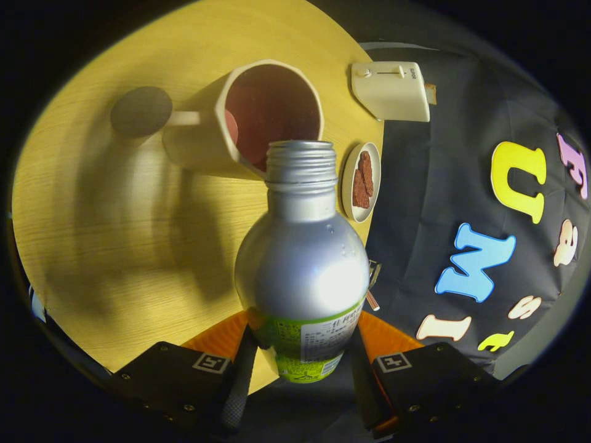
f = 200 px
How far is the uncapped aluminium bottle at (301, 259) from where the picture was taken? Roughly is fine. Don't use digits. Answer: seven centimetres
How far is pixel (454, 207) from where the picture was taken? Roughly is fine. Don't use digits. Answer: fifty-six centimetres
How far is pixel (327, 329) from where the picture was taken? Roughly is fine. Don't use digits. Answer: eight centimetres
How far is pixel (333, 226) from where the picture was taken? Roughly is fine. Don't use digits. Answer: eight centimetres
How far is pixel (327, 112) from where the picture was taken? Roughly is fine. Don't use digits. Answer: thirty-three centimetres
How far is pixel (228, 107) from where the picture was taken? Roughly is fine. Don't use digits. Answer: seventeen centimetres
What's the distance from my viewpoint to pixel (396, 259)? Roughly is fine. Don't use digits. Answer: seventy centimetres
